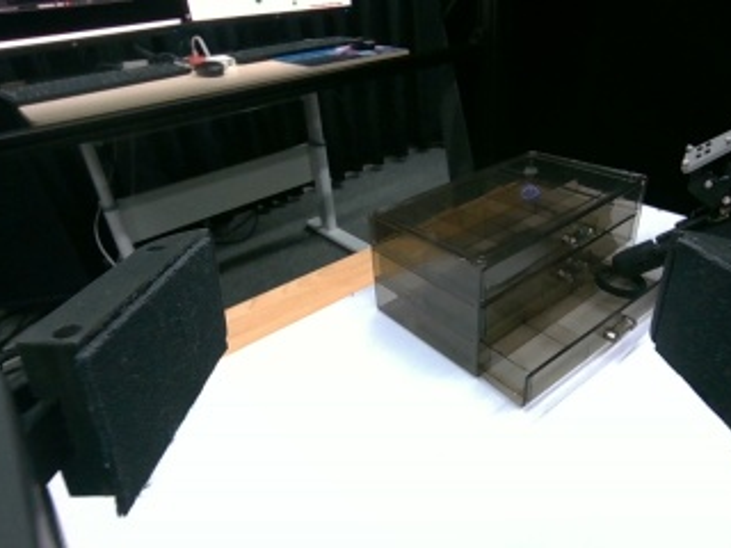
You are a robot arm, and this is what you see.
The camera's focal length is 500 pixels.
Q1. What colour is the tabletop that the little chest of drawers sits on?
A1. The tabletop is bright white.

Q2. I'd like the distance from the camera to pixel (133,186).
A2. I'd estimate 2.0 m.

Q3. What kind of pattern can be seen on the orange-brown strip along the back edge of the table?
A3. A wood grain pattern

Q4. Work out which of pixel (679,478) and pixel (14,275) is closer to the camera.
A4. It looks like pixel (679,478) is nearer.

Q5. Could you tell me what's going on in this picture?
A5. A see-through, smoky brown set of small drawers sits on a table with its bottom drawer pulled open. Dark padded gripper jaws reach in from both sides. Behind it is a desk with monitors and a keyboard, in front of dark curtains.

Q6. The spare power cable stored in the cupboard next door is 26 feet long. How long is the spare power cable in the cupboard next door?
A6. 26 feet

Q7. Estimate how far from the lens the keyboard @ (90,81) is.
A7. Estimated at 1.3 m.

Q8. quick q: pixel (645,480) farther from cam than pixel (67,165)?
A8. no

